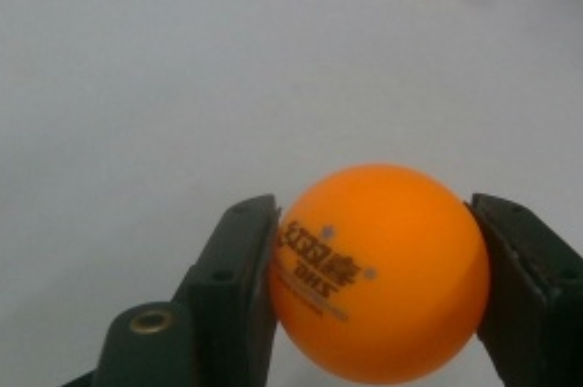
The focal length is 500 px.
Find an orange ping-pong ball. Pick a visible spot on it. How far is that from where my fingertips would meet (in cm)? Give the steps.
Where the fingertips would meet: at (370, 233), depth ≈ 11.2 cm
Orange ping-pong ball: at (376, 272), depth ≈ 7.8 cm
Ahead = object depth − fingertip depth = 7.8 − 11.2 = -3.4 cm
Right of the fingertips ≈ -0.2 cm
Down from the fingertips ≈ 0.4 cm
Straight-line distance = √(ahead² + right² + down²) = √((-3.4)² + (-0.2)² + 0.4²) = 3.4 cm
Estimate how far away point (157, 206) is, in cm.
16.7
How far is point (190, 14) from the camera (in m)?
0.22
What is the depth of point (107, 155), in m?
0.17
